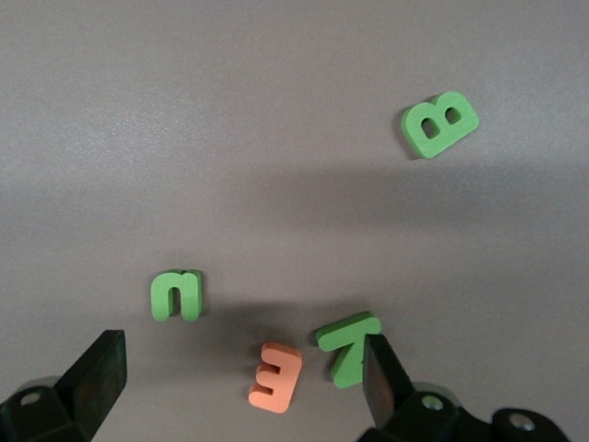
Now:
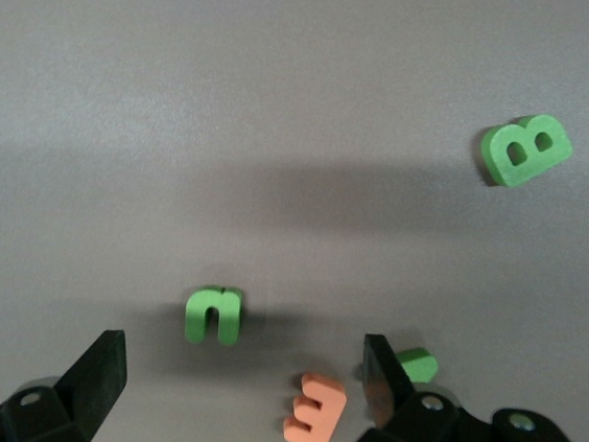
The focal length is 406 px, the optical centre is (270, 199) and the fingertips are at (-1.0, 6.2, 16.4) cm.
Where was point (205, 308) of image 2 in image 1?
[168, 289]
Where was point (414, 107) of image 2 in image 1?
[338, 94]
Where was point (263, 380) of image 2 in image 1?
[226, 351]
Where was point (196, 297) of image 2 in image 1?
[159, 279]
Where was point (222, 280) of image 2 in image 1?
[183, 265]
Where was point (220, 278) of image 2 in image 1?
[181, 263]
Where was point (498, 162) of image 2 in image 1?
[415, 137]
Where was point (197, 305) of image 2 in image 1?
[161, 287]
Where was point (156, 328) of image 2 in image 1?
[126, 312]
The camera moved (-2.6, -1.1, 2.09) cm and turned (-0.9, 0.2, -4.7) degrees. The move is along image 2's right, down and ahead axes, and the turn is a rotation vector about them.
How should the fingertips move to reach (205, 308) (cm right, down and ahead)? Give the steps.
Same point in image 1: (168, 289)
Lens distortion: small
Corrected for the turn = (168, 289) rotated by (0.9, -0.2, 4.7) degrees = (160, 274)
Parallax in x = 160 - 205 = -45 px
Pixels from centre = 160 - 270 = -110 px
Depth = (focal length * move right - pixels from centre * move ahead) / parallax = (406 * (-2.6) - (-110) * 2.09) / (-45) = (-1055.6 - (-229.9)) / (-45) = -825.7 / (-45) = 18.3 cm
Right of the camera = (x - centre x) * depth / focal length = (205 - 270) * 18.3 / 406 = -2.9 cm
Down from the camera = (y - centre y) * depth / focal length = (308 - 199) * 18.3 / 406 = 4.9 cm
Offset = (right, down, depth) - fingertips = (-2.9, 4.9, 18.3) - (-1.0, 6.2, 16.4) = (-1.9, -1.3, 1.9) cm
Between the fingers? no
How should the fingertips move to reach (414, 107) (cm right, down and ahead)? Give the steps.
Same point in image 1: (338, 94)
Lens distortion: small
Corrected for the turn = (338, 94) rotated by (0.9, -0.2, 4.7) degrees = (345, 93)
Parallax in x = 345 - 414 = -69 px
Pixels from centre = 345 - 270 = 75 px
Depth = (focal length * move right - pixels from centre * move ahead) / parallax = (406 * (-2.6) - 75 * 2.09) / (-69) = (-1055.6 - 156.75) / (-69) = -1212.35 / (-69) = 17.6 cm
Right of the camera = (x - centre x) * depth / focal length = (414 - 270) * 17.6 / 406 = 6.2 cm
Down from the camera = (y - centre y) * depth / focal length = (107 - 199) * 17.6 / 406 = -4.0 cm
Offset = (right, down, depth) - fingertips = (6.2, -4.0, 17.6) - (-1.0, 6.2, 16.4) = (7.2, -10.2, 1.2) cm
Between the fingers? no
